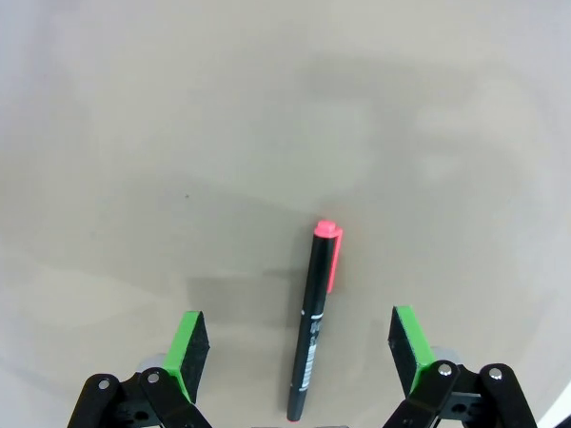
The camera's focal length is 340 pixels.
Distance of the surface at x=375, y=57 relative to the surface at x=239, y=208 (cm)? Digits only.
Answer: 9.5
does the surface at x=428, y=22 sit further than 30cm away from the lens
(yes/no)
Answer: no
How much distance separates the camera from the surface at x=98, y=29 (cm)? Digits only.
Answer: 13.9
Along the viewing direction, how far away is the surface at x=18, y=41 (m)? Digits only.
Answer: 0.138
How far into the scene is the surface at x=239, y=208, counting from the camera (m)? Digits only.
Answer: 0.164
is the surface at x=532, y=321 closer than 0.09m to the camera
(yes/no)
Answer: no
